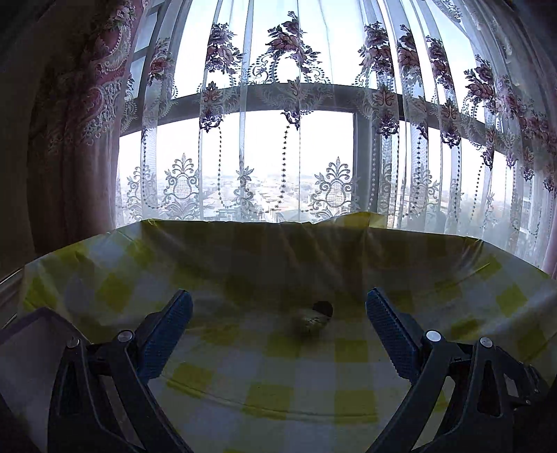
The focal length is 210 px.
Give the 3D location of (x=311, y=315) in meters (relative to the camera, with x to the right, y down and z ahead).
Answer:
(0.051, 0.138, 0.332)

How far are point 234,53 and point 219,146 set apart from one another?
10.67 inches

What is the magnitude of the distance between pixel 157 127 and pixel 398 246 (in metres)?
0.659

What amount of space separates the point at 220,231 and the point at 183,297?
33.8 centimetres

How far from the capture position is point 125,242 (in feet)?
1.142

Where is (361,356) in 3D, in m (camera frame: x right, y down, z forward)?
(0.131, 0.200, 0.283)

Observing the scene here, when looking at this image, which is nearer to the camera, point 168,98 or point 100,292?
point 100,292

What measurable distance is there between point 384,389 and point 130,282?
1.491 ft

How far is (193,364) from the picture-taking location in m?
0.262

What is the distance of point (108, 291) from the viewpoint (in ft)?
0.887

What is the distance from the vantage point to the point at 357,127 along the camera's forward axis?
0.496 meters

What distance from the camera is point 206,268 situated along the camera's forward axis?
42.5 centimetres

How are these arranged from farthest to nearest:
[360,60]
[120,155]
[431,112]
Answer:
[120,155]
[360,60]
[431,112]

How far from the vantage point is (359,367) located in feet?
0.859

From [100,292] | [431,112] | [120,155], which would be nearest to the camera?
[100,292]

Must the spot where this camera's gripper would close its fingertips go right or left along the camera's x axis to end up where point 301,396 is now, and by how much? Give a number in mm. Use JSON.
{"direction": "right", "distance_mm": 29}

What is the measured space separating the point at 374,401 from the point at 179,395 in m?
0.259

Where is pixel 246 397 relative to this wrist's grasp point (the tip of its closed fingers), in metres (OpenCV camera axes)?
(-0.044, 0.181, 0.085)

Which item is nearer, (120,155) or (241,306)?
(241,306)

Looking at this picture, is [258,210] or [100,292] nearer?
[100,292]

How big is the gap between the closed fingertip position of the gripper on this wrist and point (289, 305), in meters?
0.306

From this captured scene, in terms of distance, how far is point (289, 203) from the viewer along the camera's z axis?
46.7cm

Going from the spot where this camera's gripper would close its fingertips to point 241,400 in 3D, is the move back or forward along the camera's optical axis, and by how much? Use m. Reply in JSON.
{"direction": "forward", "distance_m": 0.080}

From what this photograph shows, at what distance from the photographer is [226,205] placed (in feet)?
1.618

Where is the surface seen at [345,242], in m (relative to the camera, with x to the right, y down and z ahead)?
(0.130, 0.022, 0.415)

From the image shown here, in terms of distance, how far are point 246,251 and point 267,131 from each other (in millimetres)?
261

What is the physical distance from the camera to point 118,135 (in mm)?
399
